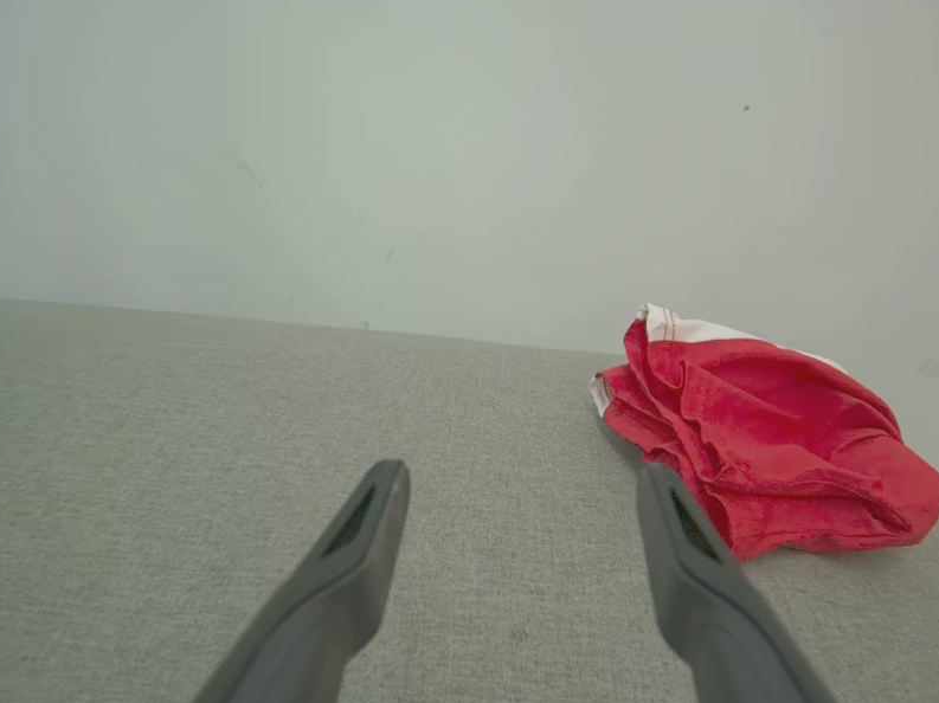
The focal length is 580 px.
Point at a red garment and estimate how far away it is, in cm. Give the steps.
Position in the image: (738, 410)
Opposite edges: (645, 310), (875, 547)
Apparent size = sqrt((875 - 645)^2 + (547 - 310)^2) = 330 px
Physical size: about 16.2 cm
Distance = focal length * physical size / apparent size = 580 * 16.2 / 330 = 28.5 cm
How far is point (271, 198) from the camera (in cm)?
64.1
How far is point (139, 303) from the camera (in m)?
0.69
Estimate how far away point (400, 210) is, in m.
0.65
